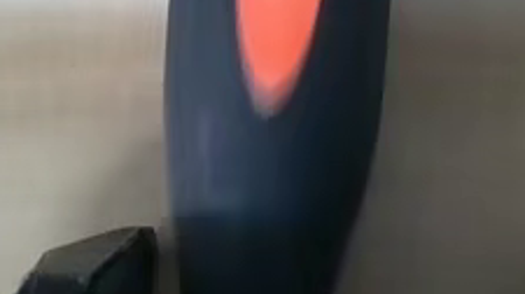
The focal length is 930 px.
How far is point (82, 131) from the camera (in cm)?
11.4
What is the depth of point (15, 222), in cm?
11.2
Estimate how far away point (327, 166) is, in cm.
9.4
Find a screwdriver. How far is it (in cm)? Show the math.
Position in the image: (278, 10)
Edges: (170, 160), (367, 175)
Size in pixels = sqrt((367 - 170)^2 + (175 - 160)^2) = 198 px
Real size ≈ 2.1 cm
Depth = focal length * real size / size in pixels = 930 * 2.1 / 198 = 9.9 cm
